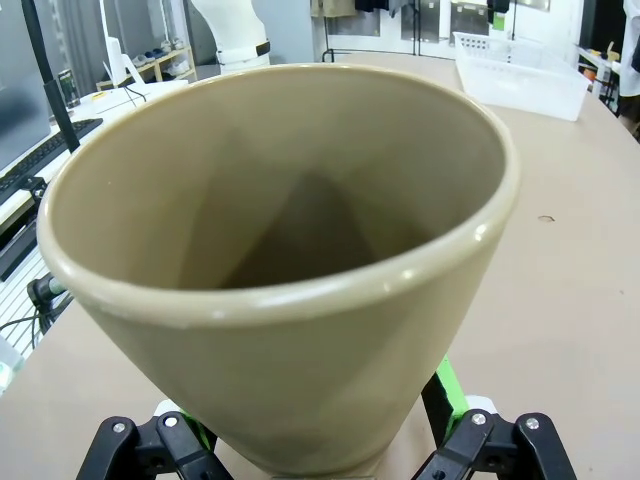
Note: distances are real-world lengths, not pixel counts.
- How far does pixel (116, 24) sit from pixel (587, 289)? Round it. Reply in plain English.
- It comes to 3.4 m.
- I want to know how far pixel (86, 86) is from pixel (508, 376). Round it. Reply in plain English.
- 3.2 m
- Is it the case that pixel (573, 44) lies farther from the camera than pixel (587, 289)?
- Yep
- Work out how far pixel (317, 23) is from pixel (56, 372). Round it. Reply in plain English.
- About 4.0 m.
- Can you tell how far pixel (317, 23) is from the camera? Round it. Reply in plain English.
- 3.3 m from the camera.
